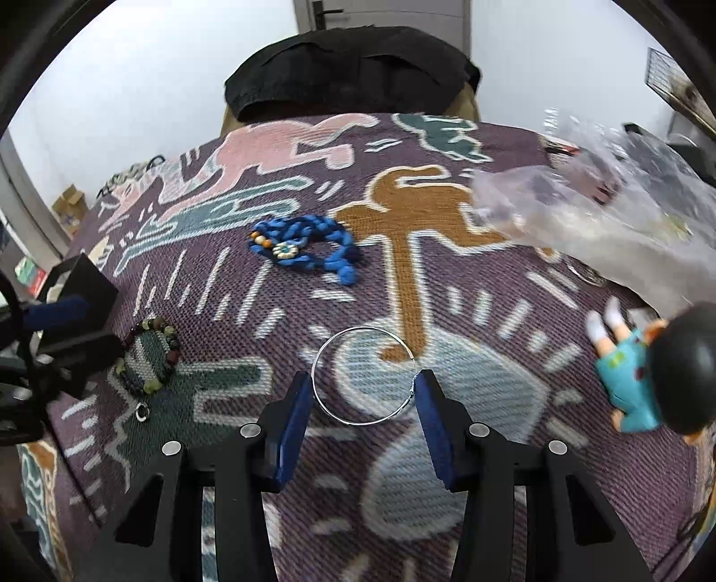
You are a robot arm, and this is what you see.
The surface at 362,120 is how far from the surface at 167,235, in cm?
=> 26.0
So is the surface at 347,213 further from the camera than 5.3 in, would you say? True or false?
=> true
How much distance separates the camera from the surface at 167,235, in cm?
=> 22.5
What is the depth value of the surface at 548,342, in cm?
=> 13.2
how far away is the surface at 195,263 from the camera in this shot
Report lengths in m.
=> 0.195
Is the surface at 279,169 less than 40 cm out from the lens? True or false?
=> true
